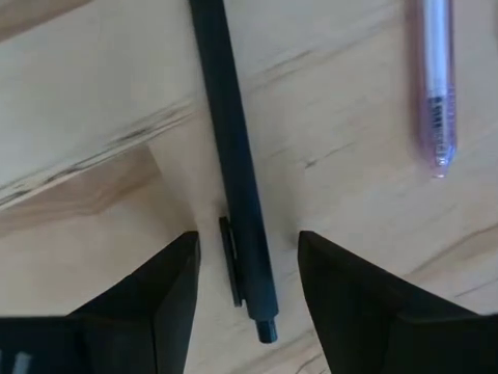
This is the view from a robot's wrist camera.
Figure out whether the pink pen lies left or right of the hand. right
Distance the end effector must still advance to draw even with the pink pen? 0.5in
